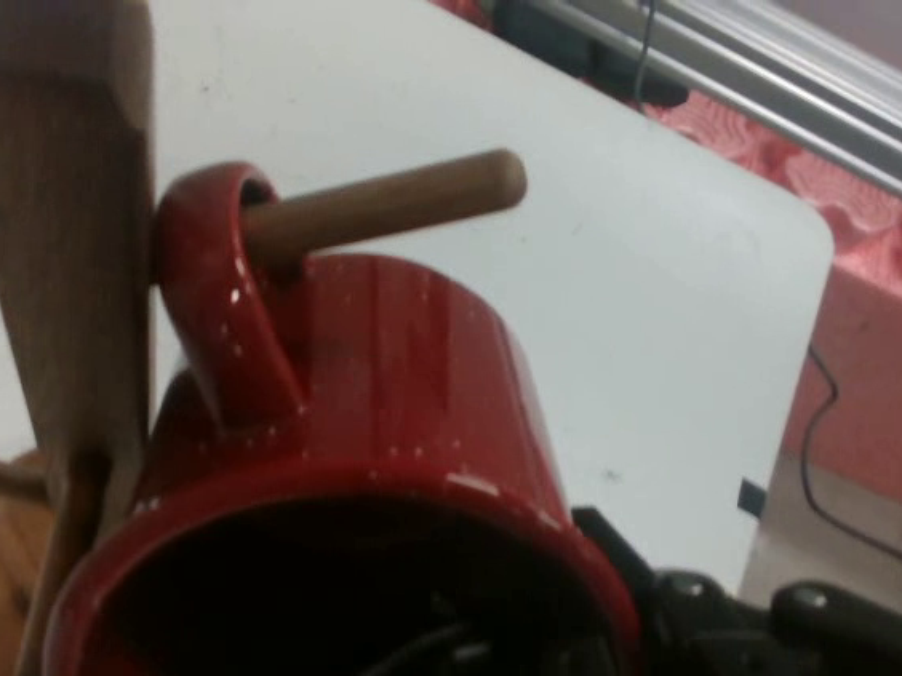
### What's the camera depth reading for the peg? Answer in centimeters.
about 15.1 centimeters

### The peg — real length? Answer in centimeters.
about 4.6 centimeters

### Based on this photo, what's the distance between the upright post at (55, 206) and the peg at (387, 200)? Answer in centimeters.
about 4.9 centimeters

